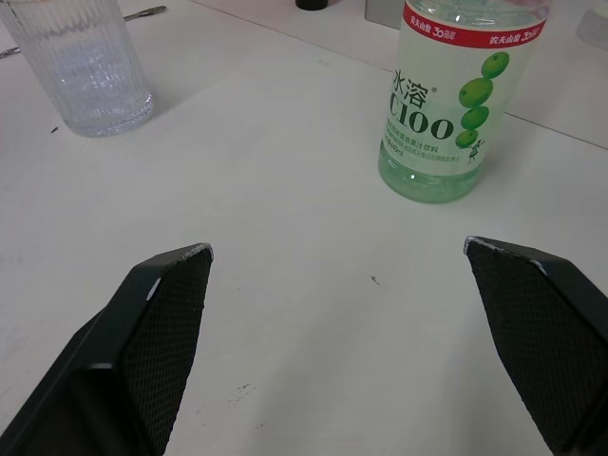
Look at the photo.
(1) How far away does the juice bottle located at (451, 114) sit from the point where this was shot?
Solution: Approximately 18 centimetres.
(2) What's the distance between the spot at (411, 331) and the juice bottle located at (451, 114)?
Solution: Approximately 10 centimetres.
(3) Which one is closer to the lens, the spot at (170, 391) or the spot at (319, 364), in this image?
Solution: The spot at (170, 391).
